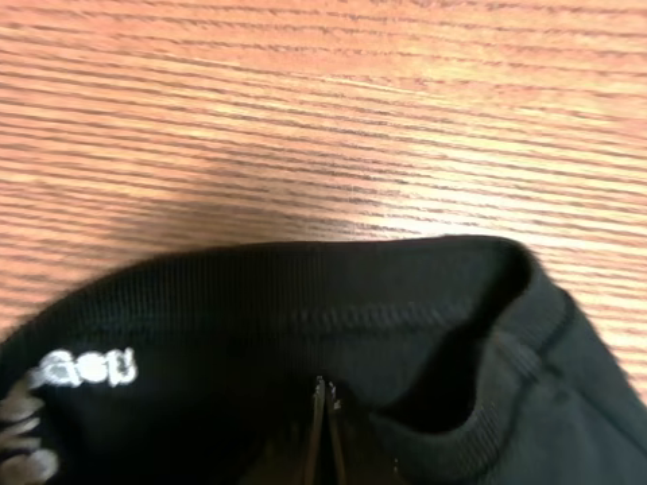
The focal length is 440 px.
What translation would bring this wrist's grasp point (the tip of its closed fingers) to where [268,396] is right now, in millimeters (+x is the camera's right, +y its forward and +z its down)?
(-14, 12, 4)

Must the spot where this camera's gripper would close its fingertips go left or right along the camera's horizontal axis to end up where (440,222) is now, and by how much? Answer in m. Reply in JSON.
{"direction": "right", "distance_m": 0.030}

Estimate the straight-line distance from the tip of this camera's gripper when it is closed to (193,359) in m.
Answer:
0.035

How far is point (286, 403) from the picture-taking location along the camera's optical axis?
0.107 meters

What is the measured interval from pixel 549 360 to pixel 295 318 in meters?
0.065

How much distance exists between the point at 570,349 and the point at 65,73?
149 millimetres

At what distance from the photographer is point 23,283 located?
107 mm

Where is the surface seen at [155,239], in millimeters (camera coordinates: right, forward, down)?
(-42, 110, -1)

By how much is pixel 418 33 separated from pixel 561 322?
3.39 inches

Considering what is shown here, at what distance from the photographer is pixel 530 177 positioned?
0.379ft

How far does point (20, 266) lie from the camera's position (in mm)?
107

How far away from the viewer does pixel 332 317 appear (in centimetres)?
10.9

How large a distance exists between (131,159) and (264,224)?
0.125 feet

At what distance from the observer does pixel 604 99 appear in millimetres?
120

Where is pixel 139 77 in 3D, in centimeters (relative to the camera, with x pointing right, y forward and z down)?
(-4.9, 11.6, -4.4)

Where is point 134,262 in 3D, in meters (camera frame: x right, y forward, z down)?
(-0.047, 0.109, 0.005)

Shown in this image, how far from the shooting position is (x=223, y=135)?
11.4cm

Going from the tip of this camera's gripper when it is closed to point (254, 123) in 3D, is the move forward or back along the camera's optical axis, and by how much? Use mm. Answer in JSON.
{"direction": "forward", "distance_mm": 20}

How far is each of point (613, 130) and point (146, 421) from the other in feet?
0.473

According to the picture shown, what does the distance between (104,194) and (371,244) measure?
6.9 centimetres

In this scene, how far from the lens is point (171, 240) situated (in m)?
0.110

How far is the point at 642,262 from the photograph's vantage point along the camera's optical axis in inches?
4.46
